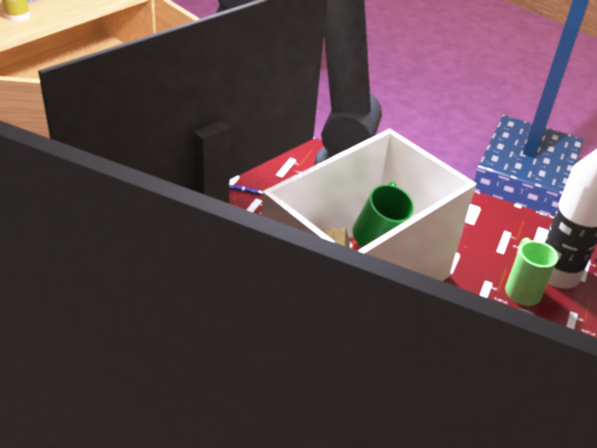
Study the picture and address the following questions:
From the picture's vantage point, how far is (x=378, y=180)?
4.600 ft

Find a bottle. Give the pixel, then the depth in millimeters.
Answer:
(585, 212), 1265 millimeters

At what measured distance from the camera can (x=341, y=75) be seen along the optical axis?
4.631ft

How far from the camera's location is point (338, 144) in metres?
1.493

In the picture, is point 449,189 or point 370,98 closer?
point 449,189

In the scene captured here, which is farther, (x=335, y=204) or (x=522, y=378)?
(x=335, y=204)

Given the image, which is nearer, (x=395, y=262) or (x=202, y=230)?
(x=202, y=230)

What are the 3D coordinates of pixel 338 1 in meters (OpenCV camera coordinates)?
(0.072, -0.395, 1.321)

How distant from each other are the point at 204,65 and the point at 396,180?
436mm

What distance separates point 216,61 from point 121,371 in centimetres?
49.0

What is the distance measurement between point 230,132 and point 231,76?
105 millimetres

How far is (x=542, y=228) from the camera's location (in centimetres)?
151.1

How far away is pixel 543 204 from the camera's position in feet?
9.011

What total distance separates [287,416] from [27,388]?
44.3 cm

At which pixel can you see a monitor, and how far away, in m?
[196, 95], 1.157 m

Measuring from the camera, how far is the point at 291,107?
133.9cm

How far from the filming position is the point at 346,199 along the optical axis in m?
1.362

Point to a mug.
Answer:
(388, 207)

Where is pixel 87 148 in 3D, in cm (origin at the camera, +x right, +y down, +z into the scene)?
(-29.6, -10.7, 106.1)

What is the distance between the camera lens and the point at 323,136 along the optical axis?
149.1 centimetres
